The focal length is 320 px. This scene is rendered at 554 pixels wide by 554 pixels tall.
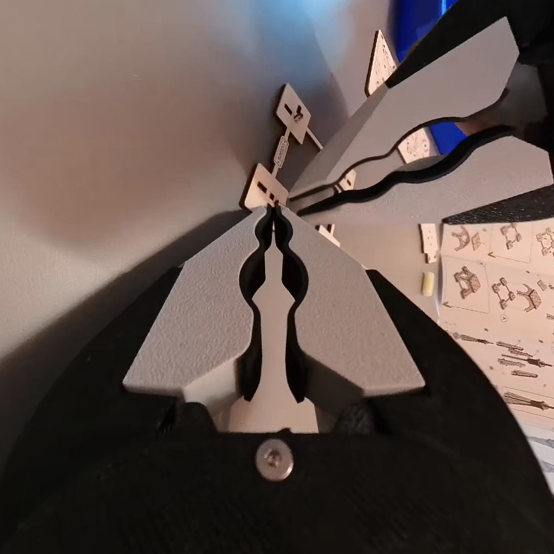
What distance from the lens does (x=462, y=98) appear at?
0.11m

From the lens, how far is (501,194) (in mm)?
125

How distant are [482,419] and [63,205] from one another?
0.11 m

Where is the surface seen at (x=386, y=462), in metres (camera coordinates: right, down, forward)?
(0.017, 0.028, 0.054)

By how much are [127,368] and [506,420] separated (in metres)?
0.07

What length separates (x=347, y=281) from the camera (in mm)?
91

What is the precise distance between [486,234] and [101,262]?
451 millimetres

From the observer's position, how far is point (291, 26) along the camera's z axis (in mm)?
176

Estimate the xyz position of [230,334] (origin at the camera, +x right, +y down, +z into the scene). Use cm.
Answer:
(-1.1, 1.3, 7.7)

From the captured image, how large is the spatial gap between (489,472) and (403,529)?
0.02 m

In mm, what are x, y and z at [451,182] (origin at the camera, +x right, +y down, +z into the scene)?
(71, -40, 127)

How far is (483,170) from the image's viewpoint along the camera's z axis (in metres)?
0.12

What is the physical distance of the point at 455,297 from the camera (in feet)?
1.26

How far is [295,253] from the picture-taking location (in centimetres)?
10.1

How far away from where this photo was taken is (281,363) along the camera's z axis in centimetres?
16.4

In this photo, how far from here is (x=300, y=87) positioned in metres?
0.18

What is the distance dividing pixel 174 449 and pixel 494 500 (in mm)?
48
